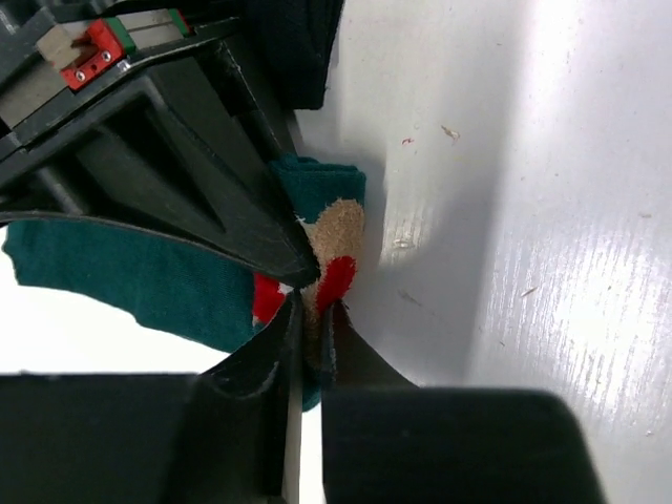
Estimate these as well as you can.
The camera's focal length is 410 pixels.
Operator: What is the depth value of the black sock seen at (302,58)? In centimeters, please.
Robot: 14.8
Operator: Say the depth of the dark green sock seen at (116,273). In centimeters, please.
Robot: 19.9
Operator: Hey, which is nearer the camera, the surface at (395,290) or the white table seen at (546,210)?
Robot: white table seen at (546,210)
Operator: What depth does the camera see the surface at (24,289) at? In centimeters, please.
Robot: 23.8
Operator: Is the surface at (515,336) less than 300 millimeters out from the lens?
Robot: yes
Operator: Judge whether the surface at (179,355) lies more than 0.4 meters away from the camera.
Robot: no
